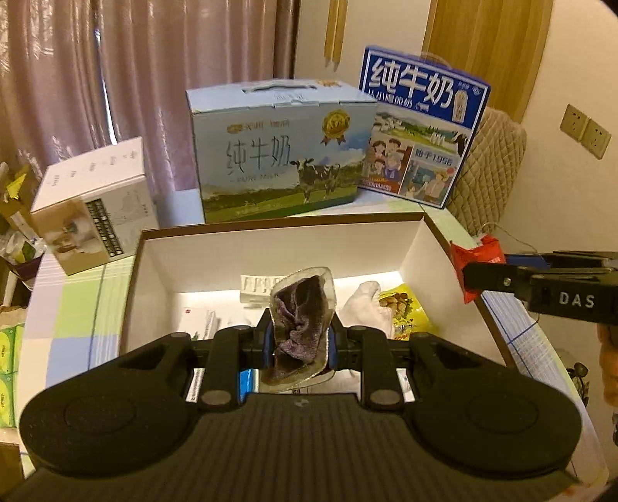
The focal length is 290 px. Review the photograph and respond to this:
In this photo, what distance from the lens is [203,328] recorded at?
0.996 feet

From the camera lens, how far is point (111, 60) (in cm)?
80.6

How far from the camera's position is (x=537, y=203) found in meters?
0.693

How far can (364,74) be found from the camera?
1.357 feet

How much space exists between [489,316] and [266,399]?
10.64 inches

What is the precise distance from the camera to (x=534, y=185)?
690mm

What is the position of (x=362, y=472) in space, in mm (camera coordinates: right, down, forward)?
(11, 40, 38)

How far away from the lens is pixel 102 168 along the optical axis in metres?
0.328

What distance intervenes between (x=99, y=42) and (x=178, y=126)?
1.904 ft

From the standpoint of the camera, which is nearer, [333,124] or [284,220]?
[284,220]

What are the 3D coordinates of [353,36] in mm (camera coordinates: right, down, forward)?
(145, -584, 640)

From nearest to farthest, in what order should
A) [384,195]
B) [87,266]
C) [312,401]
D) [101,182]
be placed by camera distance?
[312,401]
[101,182]
[87,266]
[384,195]

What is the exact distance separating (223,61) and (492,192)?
3.792ft

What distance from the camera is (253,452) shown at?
4.3 cm

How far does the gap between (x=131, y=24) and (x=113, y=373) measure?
1334 millimetres

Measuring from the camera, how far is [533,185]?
694 millimetres

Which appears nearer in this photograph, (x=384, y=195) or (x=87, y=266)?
(x=87, y=266)
